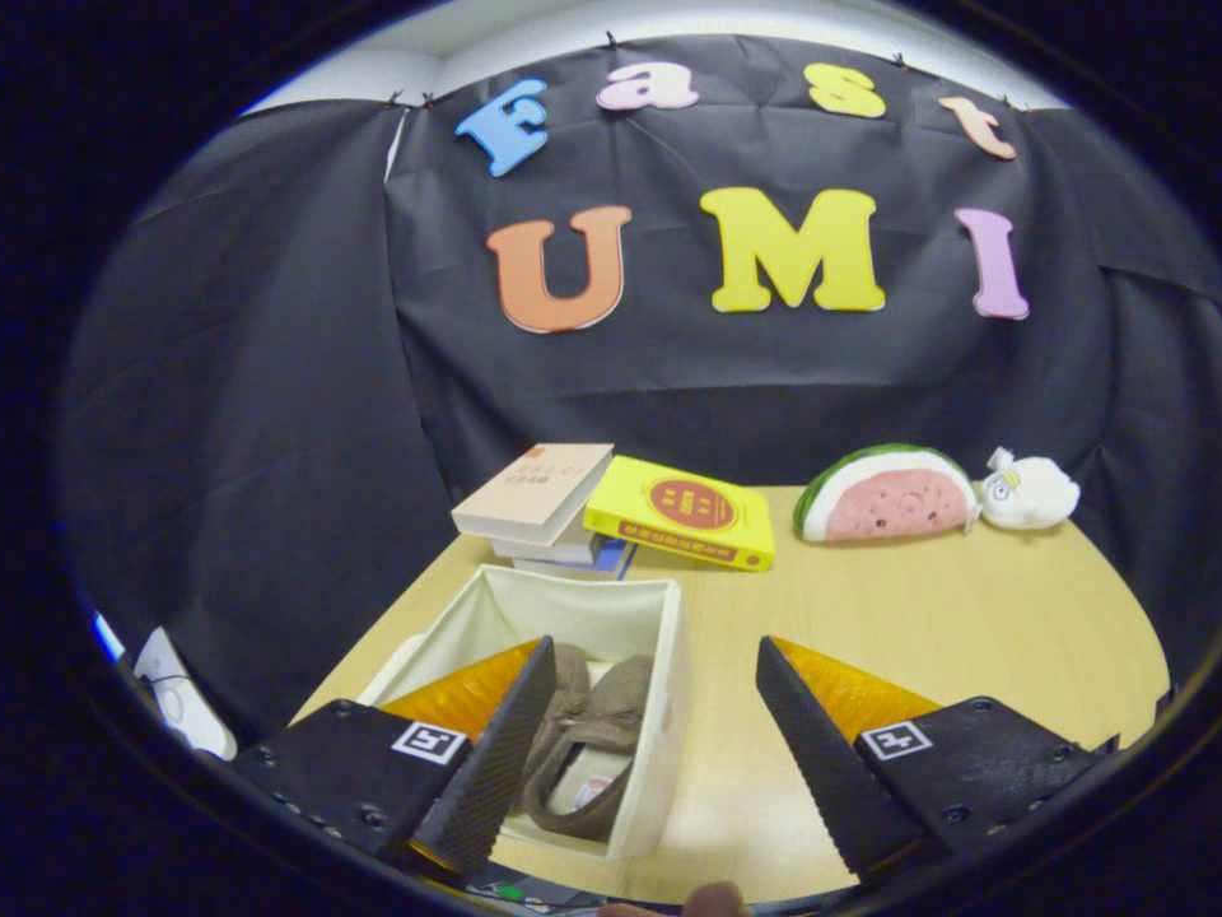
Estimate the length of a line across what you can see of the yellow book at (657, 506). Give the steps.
Actual size ≈ 26.7 cm
Opposite edges: (595, 490), (772, 537)
Size in pixels = √((772 - 595)² + (537 - 490)²) = 183 px
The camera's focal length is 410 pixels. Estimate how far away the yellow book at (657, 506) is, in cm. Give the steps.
Depth = focal length · actual size / size in pixels = 410 · 26.7 / 183 = 59.8 cm
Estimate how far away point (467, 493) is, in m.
1.048
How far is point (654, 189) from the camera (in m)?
0.670
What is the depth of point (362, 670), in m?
0.355
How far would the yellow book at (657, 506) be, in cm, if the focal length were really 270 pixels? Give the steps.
Depth = focal length · actual size / size in pixels = 270 · 26.7 / 183 = 39.4 cm
